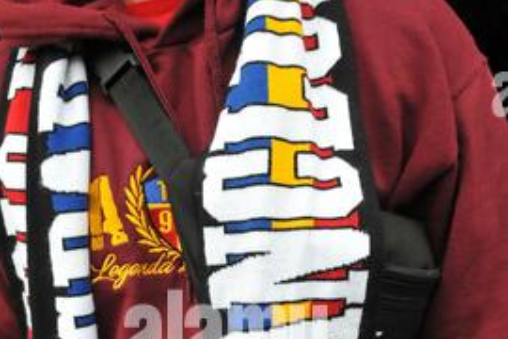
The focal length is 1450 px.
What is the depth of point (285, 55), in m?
1.25
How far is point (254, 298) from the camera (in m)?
1.24
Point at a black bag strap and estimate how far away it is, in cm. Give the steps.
Position in the image: (155, 144)
Opposite edges: (110, 42), (206, 300)
Span in pixels = √((206 - 110)² + (300 - 42)²) = 275 px
Actual span ≈ 24.2 cm
Depth = focal length · actual span / span in pixels = 1450 · 24.2 / 275 = 127.6 cm
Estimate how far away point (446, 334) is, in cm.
133.5
